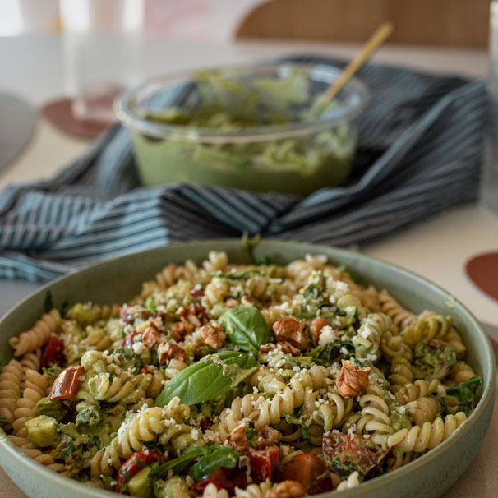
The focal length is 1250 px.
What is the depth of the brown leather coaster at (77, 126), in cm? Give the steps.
Endpoints: (45, 103), (98, 135)
True size: about 4.7 cm
Size in the image = sqrt((98 - 45)^2 + (135 - 103)^2) = 62 px
Depth = focal length * true size / size in the image = 1250 * 4.7 / 62 = 94.8 cm
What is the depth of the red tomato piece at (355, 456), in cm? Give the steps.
Endpoints: (322, 437), (385, 458)
True size: about 2.7 cm
Size in the image = sqrt((385 - 322)^2 + (458 - 437)^2) = 66 px
Depth = focal length * true size / size in the image = 1250 * 2.7 / 66 = 51.1 cm
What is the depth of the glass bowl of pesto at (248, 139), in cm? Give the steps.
Endpoints: (116, 107), (365, 107)
True size: about 15.8 cm
Size in the image = 365 - 116 = 249 px
Depth = focal length * true size / size in the image = 1250 * 15.8 / 249 = 79.3 cm
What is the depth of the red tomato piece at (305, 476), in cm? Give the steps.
Endpoints: (276, 478), (331, 478)
True size: about 2.2 cm
Size in the image = 331 - 276 = 55 px
Depth = focal length * true size / size in the image = 1250 * 2.2 / 55 = 50.0 cm
